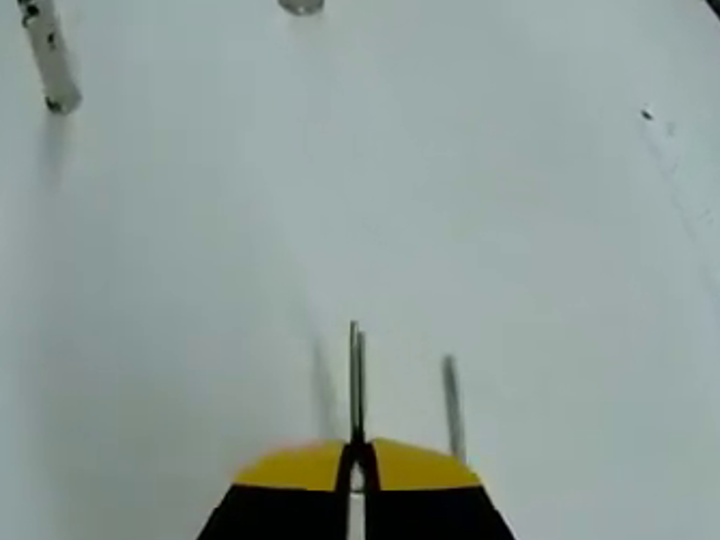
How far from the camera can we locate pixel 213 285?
0.520 feet

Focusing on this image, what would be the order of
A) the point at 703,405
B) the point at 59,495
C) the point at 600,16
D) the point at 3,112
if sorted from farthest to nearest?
the point at 600,16 → the point at 703,405 → the point at 3,112 → the point at 59,495

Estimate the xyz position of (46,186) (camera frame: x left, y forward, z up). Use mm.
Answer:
(126, 149, 32)

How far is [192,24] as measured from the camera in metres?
0.196

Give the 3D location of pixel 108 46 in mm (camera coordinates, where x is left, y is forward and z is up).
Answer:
(123, 178, 108)

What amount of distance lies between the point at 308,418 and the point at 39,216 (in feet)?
0.420

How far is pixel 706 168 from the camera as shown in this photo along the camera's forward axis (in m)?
0.302

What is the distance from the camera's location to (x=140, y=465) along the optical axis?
12.9 cm

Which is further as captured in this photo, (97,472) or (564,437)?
(564,437)

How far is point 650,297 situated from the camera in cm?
22.3

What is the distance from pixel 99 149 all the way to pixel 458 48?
8.04 inches

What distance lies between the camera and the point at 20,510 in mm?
108

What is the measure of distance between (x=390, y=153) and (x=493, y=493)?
0.500 ft

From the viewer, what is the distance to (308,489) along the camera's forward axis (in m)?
0.082

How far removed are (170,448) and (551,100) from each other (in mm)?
275

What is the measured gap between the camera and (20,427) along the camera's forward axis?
119 millimetres

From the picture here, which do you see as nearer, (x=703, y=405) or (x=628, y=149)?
(x=703, y=405)
